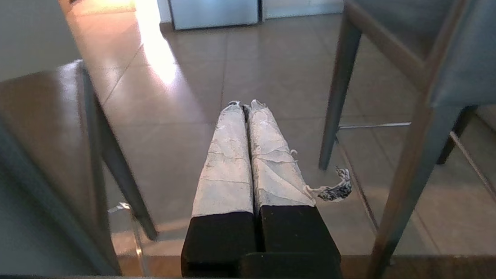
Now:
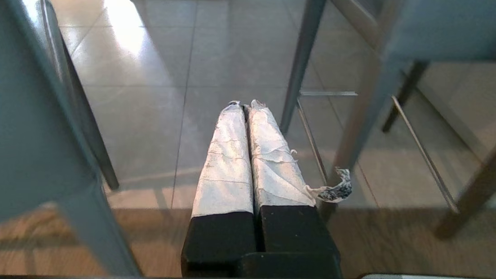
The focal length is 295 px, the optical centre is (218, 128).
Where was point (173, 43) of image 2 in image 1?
[205, 78]
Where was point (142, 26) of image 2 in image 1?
[175, 62]
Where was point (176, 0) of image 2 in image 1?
[206, 34]
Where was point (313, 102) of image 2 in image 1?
[353, 132]
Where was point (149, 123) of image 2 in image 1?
[183, 162]
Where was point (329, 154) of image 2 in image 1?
[378, 193]
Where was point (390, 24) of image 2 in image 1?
[440, 69]
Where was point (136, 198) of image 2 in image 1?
[172, 244]
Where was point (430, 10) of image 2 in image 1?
[490, 52]
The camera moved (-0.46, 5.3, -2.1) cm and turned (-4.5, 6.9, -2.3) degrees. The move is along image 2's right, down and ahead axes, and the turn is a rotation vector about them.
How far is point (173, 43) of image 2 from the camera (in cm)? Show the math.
Same point in image 1: (205, 78)
Lens distortion: small
With the camera's turn undone = (205, 78) rotated by (4.5, -6.9, 2.3) degrees = (171, 52)
Parallax in y = 52 - 43 = 9 px, too small to triangulate
Depth ≈ 154.8 cm
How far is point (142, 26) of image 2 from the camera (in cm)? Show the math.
Same point in image 1: (175, 62)
Lens distortion: small
With the camera's turn undone = (175, 62) rotated by (4.5, -6.9, 2.3) degrees = (140, 33)
Parallax in y = 33 - 26 = 7 px, too small to triangulate
Depth ≈ 169.4 cm
